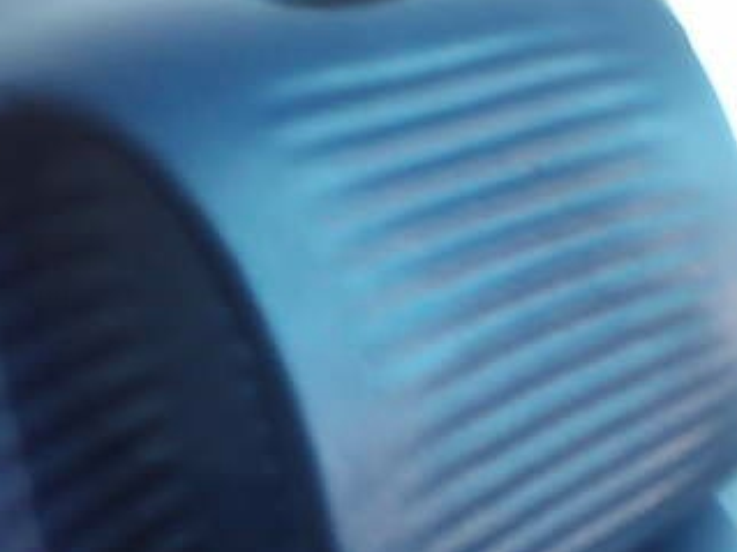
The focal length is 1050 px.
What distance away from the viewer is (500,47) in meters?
0.14

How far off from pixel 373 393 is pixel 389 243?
1.8 centimetres

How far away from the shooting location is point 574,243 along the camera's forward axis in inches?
5.67

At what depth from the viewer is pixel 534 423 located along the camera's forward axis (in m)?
0.14

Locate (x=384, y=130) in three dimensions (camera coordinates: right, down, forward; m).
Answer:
(0.002, -0.018, 0.130)

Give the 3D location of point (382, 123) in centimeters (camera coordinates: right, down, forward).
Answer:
(0.2, -1.9, 13.0)

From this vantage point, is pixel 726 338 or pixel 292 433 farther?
pixel 726 338

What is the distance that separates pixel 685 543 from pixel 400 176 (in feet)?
0.33

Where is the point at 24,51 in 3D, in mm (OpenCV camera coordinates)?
(-37, -25, 124)

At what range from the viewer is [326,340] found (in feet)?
0.39

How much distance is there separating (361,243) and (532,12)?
51mm

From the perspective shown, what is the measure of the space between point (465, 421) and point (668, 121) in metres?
0.06

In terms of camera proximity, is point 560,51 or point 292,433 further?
point 560,51

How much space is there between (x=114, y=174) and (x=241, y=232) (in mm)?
15

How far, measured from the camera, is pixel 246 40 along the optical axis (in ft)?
0.42

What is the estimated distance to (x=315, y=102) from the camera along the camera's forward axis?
0.414ft

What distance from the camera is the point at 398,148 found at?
130mm

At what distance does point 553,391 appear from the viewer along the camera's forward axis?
0.459 ft

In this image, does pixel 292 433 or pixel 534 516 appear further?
pixel 534 516

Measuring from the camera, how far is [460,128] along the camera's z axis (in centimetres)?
13.7

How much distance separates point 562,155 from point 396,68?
2.8 centimetres
